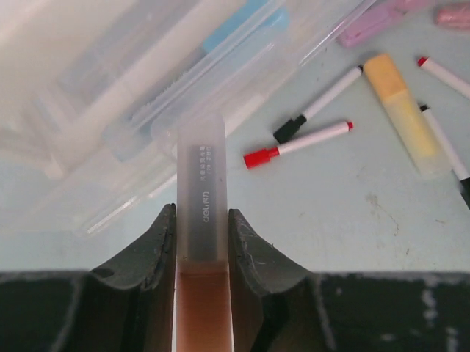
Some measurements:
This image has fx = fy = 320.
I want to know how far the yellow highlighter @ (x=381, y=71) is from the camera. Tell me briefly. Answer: The camera sees the yellow highlighter @ (x=381, y=71) at a depth of 11.0 inches.
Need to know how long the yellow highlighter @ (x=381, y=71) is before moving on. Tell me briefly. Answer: The longest measurement of the yellow highlighter @ (x=381, y=71) is around 4.6 inches.
